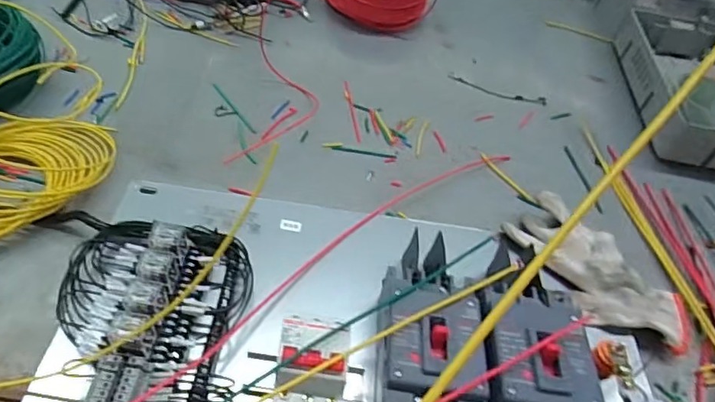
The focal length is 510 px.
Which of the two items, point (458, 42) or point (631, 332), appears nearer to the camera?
point (631, 332)

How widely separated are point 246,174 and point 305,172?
7.5 cm

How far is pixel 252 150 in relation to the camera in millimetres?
620

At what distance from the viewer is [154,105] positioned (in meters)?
0.652

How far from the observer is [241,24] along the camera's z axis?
2.518 feet

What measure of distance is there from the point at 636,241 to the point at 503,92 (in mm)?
273

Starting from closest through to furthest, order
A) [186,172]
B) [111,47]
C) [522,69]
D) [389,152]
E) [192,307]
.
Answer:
[192,307] < [186,172] < [389,152] < [111,47] < [522,69]

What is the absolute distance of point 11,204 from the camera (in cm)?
50.9

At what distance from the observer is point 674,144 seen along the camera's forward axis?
2.219ft

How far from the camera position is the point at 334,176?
628 mm

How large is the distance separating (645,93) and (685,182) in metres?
0.148

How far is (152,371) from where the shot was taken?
1.272 ft

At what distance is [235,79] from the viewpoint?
704 millimetres

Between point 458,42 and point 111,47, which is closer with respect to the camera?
point 111,47

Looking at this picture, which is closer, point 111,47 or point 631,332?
point 631,332

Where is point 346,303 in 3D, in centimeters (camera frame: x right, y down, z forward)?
(-1.3, 9.8, 49.7)

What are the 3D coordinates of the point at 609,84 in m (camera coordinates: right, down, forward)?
(0.373, -0.176, 0.801)

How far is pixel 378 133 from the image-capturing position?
0.677m

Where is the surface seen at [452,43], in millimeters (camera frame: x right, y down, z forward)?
(151, -256, 836)

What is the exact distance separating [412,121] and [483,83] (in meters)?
0.155

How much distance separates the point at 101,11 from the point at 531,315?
769mm

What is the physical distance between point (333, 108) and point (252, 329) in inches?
13.67

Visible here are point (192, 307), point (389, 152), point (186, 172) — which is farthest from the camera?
point (389, 152)
